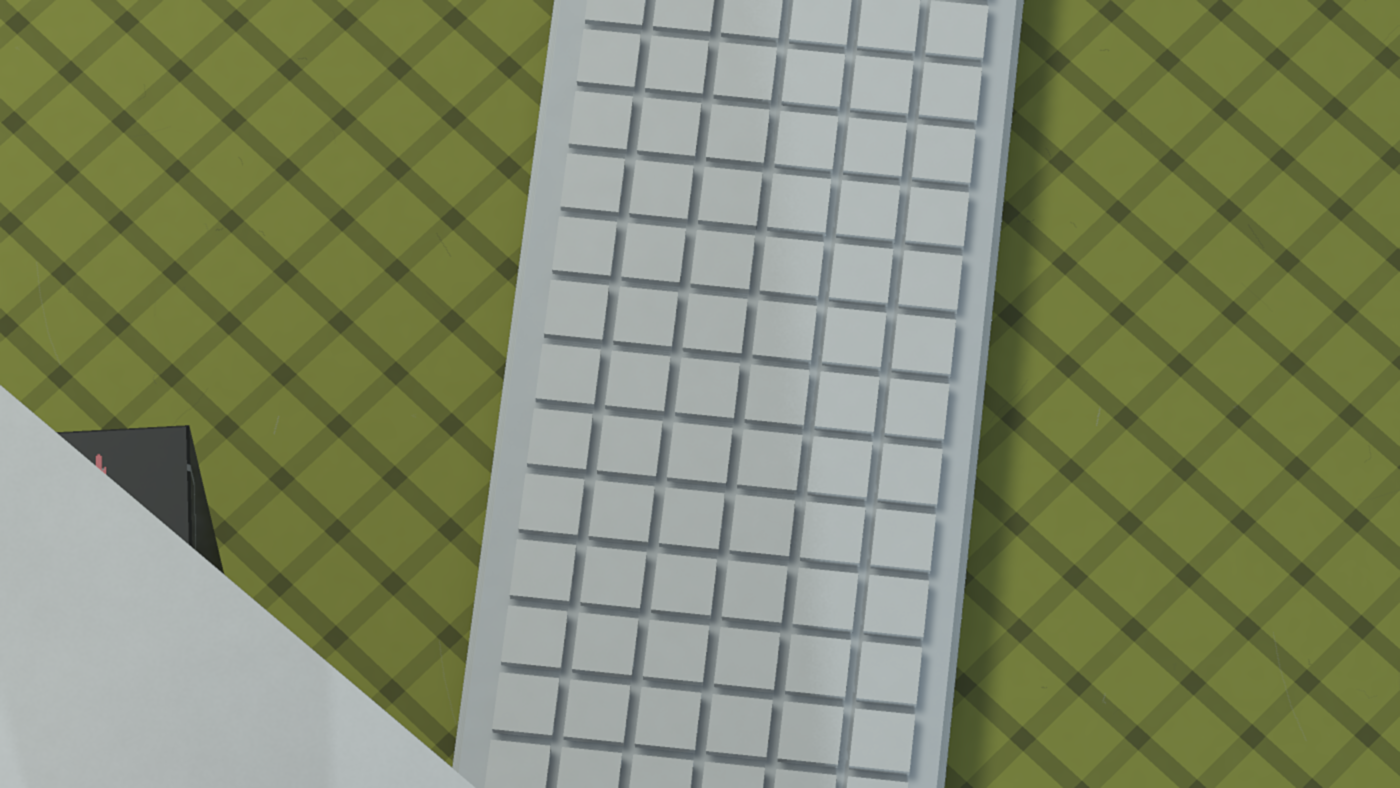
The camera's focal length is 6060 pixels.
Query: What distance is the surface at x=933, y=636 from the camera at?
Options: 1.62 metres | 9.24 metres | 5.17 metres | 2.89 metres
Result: 1.62 metres
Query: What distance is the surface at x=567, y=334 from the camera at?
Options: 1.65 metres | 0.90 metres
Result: 1.65 metres
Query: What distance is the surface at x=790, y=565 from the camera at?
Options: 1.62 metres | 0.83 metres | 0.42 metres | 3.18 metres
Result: 1.62 metres
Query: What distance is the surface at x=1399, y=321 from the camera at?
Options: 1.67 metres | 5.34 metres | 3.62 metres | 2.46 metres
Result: 1.67 metres
